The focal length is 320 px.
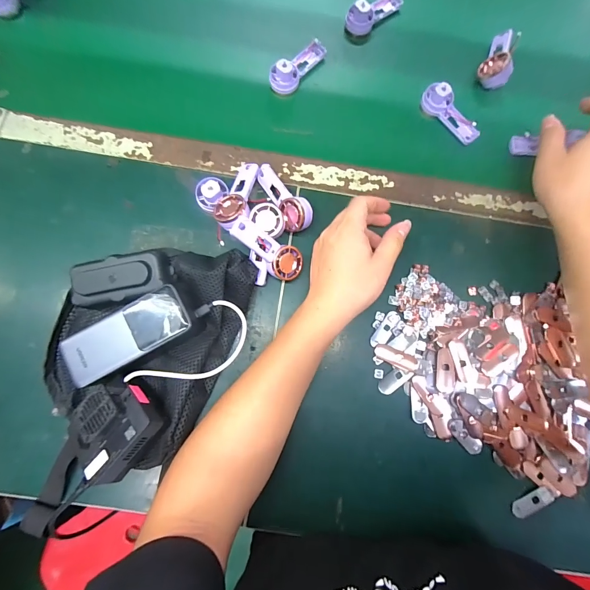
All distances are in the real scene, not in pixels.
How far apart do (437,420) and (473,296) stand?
0.157m

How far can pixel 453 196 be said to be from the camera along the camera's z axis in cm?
41.4

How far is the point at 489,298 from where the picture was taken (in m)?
0.392

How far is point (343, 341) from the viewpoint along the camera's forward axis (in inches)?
15.13

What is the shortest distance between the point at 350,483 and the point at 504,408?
0.198 metres

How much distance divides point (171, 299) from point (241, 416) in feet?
0.439

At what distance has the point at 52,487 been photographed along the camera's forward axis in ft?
1.107

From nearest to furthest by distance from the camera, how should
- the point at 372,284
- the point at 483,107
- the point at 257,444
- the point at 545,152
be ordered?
1. the point at 257,444
2. the point at 372,284
3. the point at 545,152
4. the point at 483,107

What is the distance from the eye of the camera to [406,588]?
0.781ft

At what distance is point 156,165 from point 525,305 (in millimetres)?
496

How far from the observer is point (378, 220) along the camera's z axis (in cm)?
38.4

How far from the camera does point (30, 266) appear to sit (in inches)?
14.95

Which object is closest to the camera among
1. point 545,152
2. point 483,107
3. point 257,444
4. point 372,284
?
point 257,444

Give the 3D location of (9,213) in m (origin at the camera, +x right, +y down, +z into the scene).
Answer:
(-0.345, -0.099, 0.382)

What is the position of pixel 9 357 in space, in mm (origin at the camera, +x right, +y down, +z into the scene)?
(-328, 71, 363)

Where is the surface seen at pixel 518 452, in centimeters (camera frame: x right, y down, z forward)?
(26.0, 18.3, 36.7)

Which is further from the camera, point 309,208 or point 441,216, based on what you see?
point 441,216

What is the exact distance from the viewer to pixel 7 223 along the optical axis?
381mm

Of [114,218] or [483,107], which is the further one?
[483,107]

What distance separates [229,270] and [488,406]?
1.086 ft

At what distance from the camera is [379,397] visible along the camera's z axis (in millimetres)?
372

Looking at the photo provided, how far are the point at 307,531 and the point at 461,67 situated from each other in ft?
2.078

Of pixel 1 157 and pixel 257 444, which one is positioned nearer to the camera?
pixel 257 444
